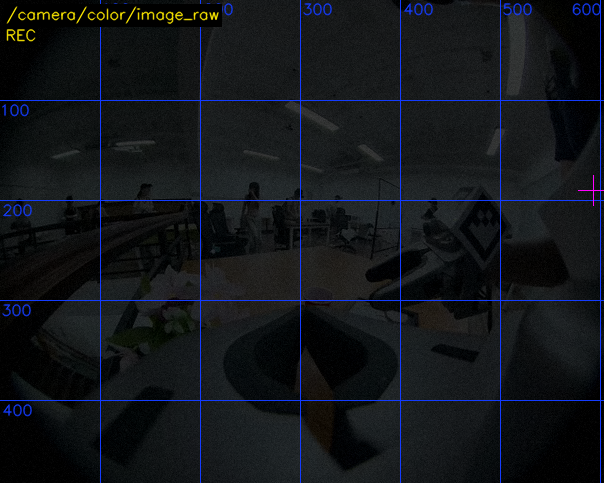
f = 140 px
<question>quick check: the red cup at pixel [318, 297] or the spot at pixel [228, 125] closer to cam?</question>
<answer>The red cup at pixel [318, 297]</answer>
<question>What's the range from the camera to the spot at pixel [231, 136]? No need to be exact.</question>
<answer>3.7 meters</answer>
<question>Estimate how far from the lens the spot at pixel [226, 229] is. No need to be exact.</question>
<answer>2.5 meters</answer>
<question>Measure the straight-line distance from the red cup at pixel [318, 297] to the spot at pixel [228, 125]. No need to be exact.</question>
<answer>4.8 meters</answer>
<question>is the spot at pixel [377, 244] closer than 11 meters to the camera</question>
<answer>Yes</answer>
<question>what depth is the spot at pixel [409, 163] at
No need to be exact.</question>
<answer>4.0 meters</answer>
